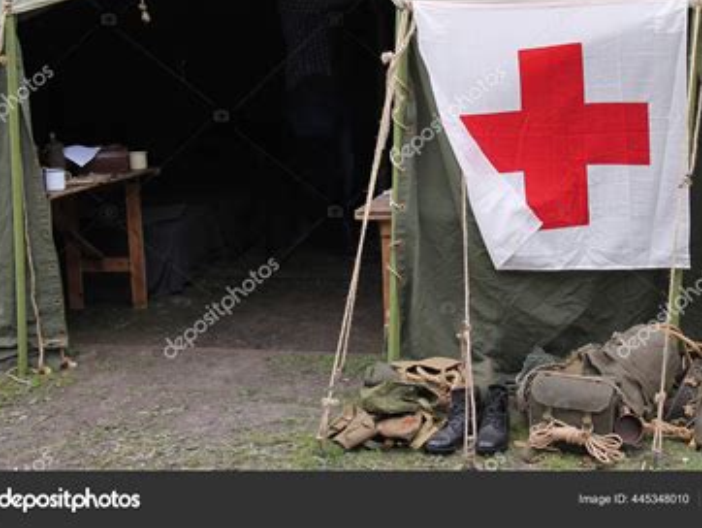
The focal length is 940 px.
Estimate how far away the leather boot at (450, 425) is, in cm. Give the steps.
Edge pixels: (464, 389), (431, 454)
Actual size ≈ 25.8 cm
Apparent size = sqrt((464 - 431)^2 + (454 - 389)^2) = 73 px
Depth = focal length * actual size / apparent size = 940 * 25.8 / 73 = 332.2 cm
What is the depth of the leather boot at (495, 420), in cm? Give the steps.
Edge pixels: (500, 384), (490, 455)
Actual size ≈ 25.3 cm
Apparent size = sqrt((500 - 490)^2 + (455 - 384)^2) = 72 px
Depth = focal length * actual size / apparent size = 940 * 25.3 / 72 = 330.3 cm
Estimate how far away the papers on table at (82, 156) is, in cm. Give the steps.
Edge pixels: (63, 149), (98, 152)
Actual size ≈ 18.7 cm
Apparent size = sqrt((98 - 63)^2 + (152 - 149)^2) = 35 px
Depth = focal length * actual size / apparent size = 940 * 18.7 / 35 = 502.2 cm
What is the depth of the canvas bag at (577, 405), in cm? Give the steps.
Edge pixels: (524, 396), (619, 406)
Actual size ≈ 33.1 cm
Apparent size = sqrt((619 - 524)^2 + (406 - 396)^2) = 96 px
Depth = focal length * actual size / apparent size = 940 * 33.1 / 96 = 324.1 cm
